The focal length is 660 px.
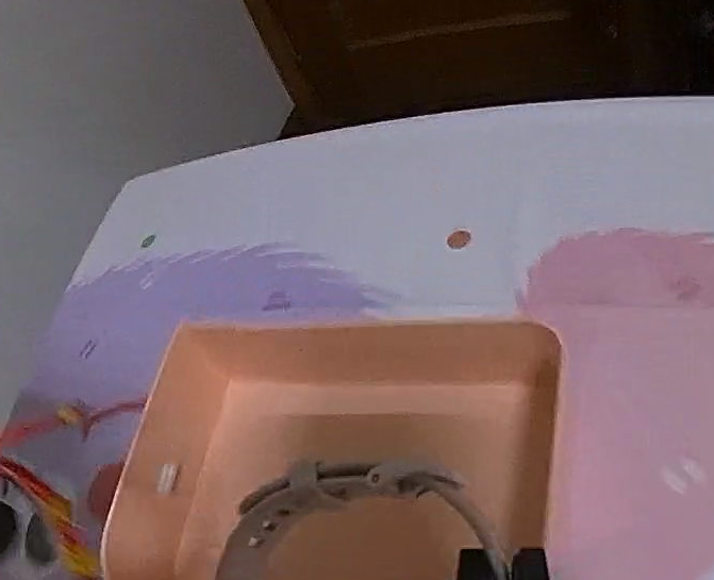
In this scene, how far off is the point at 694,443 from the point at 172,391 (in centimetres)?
22.1

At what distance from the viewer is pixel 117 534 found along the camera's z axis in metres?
0.24

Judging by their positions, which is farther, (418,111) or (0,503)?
(418,111)

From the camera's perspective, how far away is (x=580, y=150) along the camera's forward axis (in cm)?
34.3

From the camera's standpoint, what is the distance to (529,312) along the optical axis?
287 mm

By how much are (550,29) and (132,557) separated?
1422 mm

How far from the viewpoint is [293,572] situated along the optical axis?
0.24m

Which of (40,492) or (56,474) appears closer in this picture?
(40,492)

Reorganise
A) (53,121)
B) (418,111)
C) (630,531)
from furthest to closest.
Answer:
(418,111)
(53,121)
(630,531)

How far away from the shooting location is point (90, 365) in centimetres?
38.9

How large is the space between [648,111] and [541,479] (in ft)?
0.77

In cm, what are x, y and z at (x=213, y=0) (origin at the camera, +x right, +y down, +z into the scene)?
(-35.1, -66.1, 136.5)

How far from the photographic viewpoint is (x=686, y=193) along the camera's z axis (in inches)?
11.75

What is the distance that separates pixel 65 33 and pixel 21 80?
0.431 feet

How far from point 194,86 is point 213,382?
1158 mm

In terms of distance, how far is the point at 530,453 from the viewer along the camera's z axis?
24.0 centimetres

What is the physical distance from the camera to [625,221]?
0.30 meters

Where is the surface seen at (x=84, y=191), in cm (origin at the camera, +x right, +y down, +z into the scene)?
(-47.5, -18.2, 105.3)

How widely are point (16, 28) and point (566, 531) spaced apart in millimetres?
1071

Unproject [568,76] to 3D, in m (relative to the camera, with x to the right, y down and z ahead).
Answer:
(0.476, -0.524, 1.440)

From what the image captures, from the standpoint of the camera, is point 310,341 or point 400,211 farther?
point 400,211

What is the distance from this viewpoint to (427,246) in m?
0.34

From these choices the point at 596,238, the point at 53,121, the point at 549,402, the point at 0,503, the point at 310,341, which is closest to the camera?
the point at 0,503
